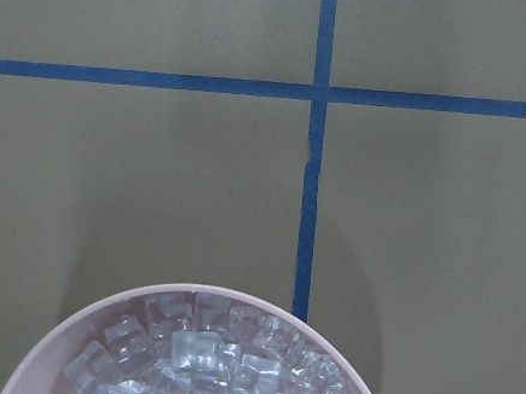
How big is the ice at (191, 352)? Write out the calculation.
True span ≈ 2.5 cm
Edges: (173, 352), (221, 352)
Span in the image = 221 - 173 = 48 px
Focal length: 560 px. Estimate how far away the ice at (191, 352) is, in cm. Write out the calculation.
Depth = focal length * true span / span in the image = 560 * 2.5 / 48 = 29.2 cm
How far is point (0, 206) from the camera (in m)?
0.376
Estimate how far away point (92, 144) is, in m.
0.373
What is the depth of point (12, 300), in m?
0.371
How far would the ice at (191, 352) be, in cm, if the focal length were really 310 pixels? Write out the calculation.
Depth = focal length * true span / span in the image = 310 * 2.5 / 48 = 16.1 cm
